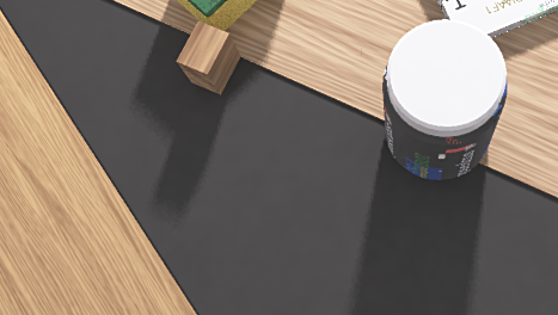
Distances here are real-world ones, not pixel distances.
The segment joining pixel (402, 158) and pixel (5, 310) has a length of one hundred sixteen centimetres.
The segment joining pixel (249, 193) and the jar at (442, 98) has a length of eighteen centimetres.
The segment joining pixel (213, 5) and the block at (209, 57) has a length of four centimetres.
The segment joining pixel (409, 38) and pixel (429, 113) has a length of five centimetres.
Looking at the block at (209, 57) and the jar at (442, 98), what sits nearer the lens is the jar.
